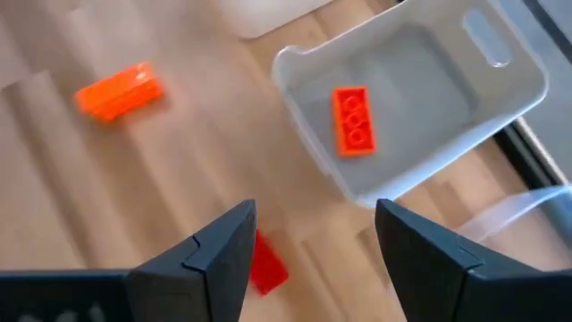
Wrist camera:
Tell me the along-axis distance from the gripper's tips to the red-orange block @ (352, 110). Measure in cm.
17.8 cm ahead.
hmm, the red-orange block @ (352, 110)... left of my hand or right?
From what I can see, right.
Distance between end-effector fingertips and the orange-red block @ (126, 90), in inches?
The gap is 9.0 in.
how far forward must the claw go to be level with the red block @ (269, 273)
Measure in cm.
Still 10.5 cm.
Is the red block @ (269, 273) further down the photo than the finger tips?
Yes.
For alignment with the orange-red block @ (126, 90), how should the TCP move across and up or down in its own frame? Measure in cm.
The gripper should go 15.7 cm to the left and 2.5 cm up.
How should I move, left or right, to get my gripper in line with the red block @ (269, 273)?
Easy: left.
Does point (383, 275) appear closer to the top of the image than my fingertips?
No.
